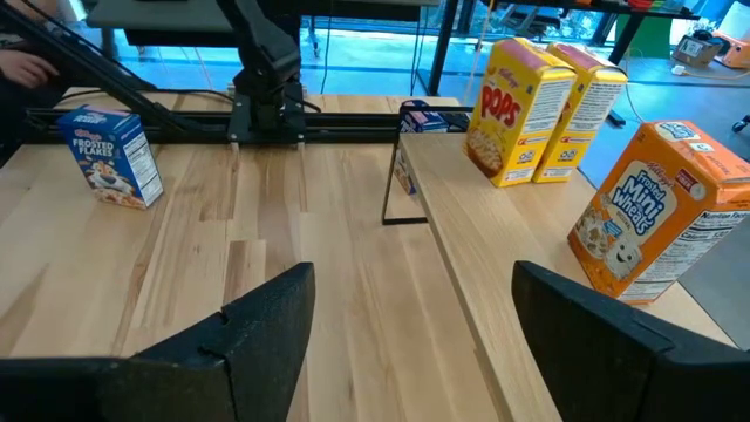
| tool-frame planar fingertip move to the yellow box at (530, 77) (centimetres; positive means right and down) | (11.4, -4.8) |
| the orange box at (670, 203) lateral offset from the fingertips (centimetres; count right as positive) | 17.5 |
| forward reach from the fingertips to the yellow box at (530, 77) (centimetres) | 24.1 |
| camera range to the orange box at (670, 203) (centimetres) | 24.2 |
